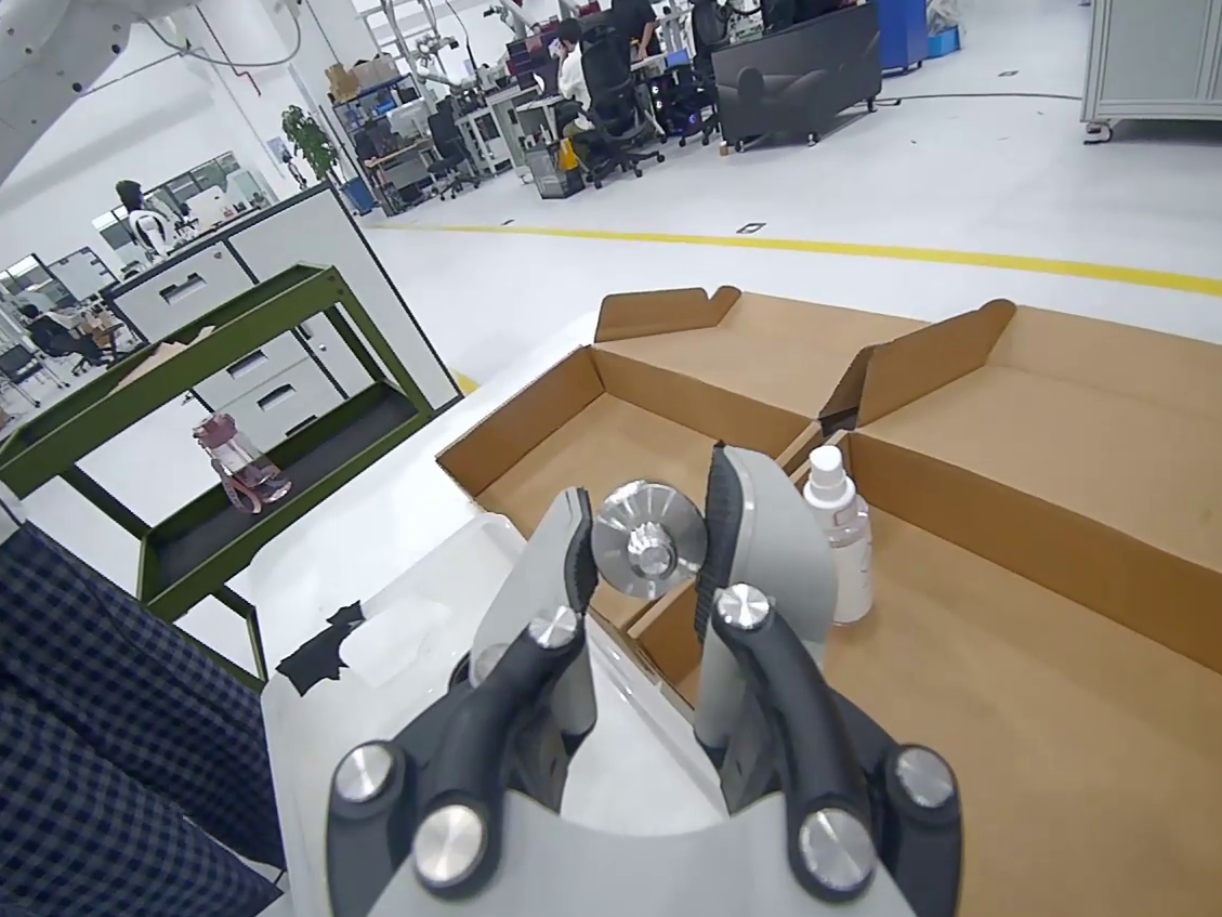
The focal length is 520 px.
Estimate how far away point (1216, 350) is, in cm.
35.6
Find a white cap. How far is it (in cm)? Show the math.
Location: (827, 489)
Opposite edges: (830, 445), (830, 507)
Apparent span = 507 - 445 = 62 px
Actual span ≈ 3.2 cm
Depth = focal length * actual span / apparent span = 520 * 3.2 / 62 = 26.8 cm
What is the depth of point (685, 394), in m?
0.50
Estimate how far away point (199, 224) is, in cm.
450.5
